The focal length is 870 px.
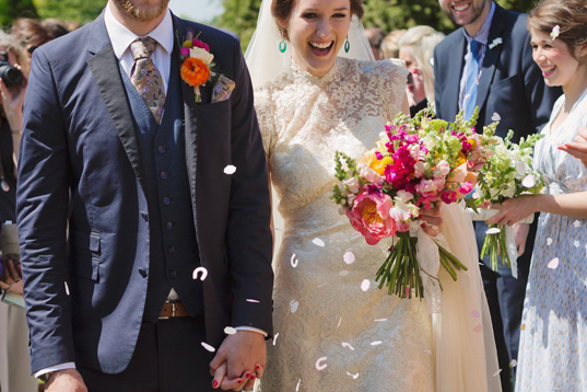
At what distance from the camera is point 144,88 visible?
3153mm

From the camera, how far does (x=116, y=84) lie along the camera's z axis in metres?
3.08

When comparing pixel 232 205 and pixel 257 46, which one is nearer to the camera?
pixel 232 205

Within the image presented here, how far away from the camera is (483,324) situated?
4.03 meters

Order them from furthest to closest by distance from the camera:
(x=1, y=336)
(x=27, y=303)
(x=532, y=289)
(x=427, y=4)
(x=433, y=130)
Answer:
(x=427, y=4) > (x=1, y=336) > (x=532, y=289) > (x=433, y=130) > (x=27, y=303)

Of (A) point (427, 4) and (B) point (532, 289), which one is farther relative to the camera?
(A) point (427, 4)

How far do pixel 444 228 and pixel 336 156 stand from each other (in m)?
0.69

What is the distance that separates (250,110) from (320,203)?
61cm

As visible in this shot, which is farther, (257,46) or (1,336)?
(1,336)

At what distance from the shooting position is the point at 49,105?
310 centimetres

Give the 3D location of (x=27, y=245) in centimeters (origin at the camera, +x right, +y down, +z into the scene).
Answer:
(-94, 18, 306)

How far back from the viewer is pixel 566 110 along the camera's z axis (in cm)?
441

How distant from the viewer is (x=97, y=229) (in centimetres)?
309

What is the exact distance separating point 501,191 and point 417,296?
0.67 m

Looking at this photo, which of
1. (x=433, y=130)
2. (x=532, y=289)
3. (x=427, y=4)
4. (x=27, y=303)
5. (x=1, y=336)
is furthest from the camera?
(x=427, y=4)

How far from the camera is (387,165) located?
3463 mm

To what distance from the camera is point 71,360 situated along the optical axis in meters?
3.00

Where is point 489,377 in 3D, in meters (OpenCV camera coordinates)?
(0.89, 0.82, 3.98)

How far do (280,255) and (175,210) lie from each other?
87 cm

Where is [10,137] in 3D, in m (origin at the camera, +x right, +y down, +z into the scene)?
(-1.90, -0.39, 5.80)

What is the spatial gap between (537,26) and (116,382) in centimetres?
274

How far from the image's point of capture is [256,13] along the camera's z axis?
2718cm

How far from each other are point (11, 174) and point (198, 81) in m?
2.86
